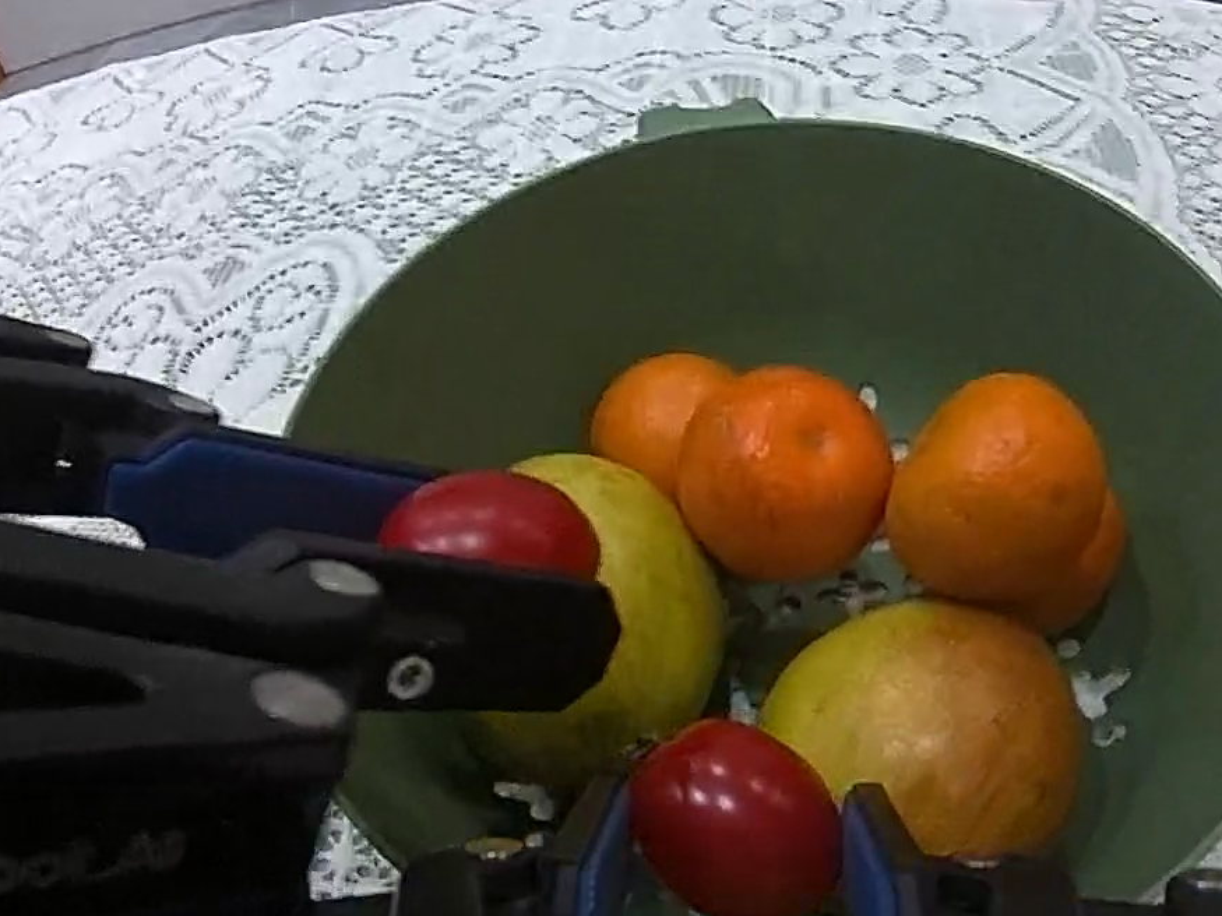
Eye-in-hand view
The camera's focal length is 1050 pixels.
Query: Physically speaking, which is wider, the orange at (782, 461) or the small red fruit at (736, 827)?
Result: The orange.
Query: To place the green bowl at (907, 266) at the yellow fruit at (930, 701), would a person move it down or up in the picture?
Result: Down.
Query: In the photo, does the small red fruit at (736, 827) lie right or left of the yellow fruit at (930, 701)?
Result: Left.
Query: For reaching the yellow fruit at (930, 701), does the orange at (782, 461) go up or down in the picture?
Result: Down.
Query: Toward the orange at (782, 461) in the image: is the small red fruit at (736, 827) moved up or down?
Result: Up.
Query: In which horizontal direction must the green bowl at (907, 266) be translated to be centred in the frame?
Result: Left.
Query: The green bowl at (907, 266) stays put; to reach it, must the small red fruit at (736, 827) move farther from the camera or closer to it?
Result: Farther.
